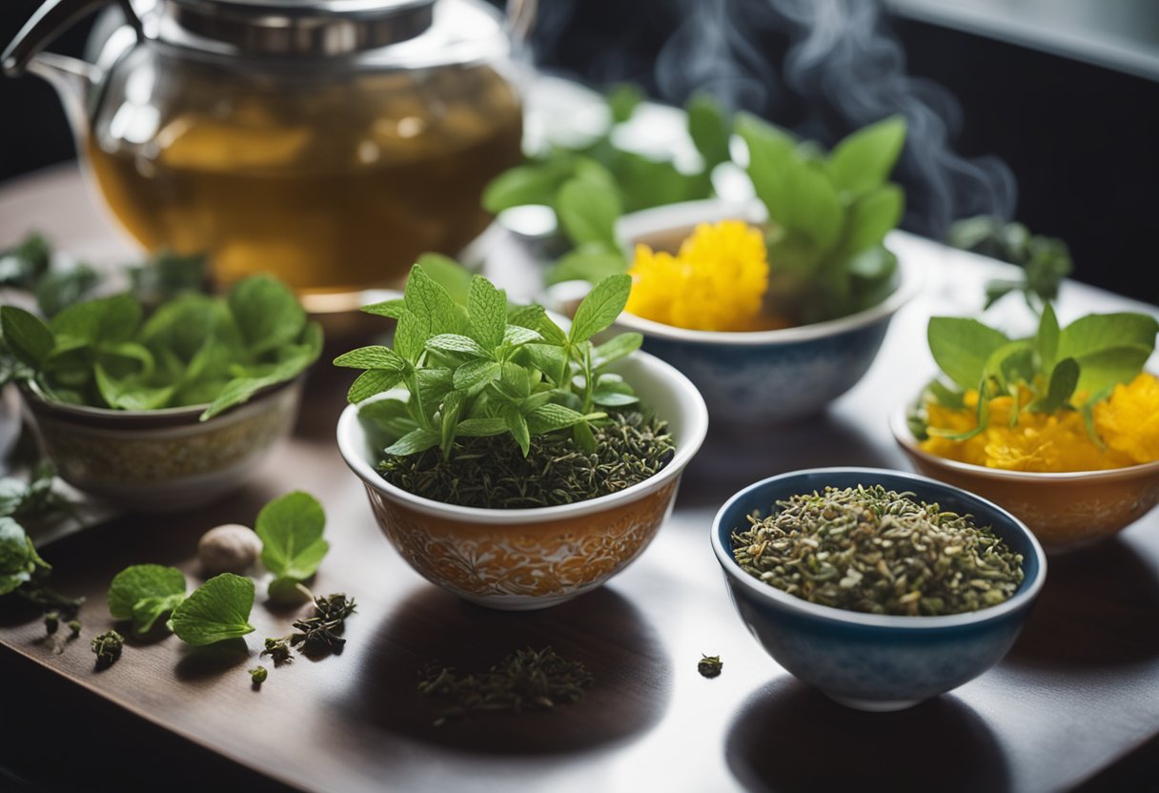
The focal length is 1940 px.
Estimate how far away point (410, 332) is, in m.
0.591
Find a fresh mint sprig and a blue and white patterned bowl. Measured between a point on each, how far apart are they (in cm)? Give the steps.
Fresh mint sprig: at (489, 368), depth: about 58.1 cm
Blue and white patterned bowl: at (864, 638), depth: about 53.4 cm
Gap in the image plane: about 12.9 cm
Depth gap = 58.1 - 53.4 = 4.7 cm
Distance = sqrt(gap in the image plane^2 + depth gap^2) = sqrt(12.9^2 + 4.7^2) = 13.7 cm
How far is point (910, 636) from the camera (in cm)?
53.1
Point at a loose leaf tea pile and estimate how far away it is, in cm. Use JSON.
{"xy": [536, 469], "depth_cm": 59.2}
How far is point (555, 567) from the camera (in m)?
0.586
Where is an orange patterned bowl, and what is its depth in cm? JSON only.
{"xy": [537, 534], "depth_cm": 57.7}
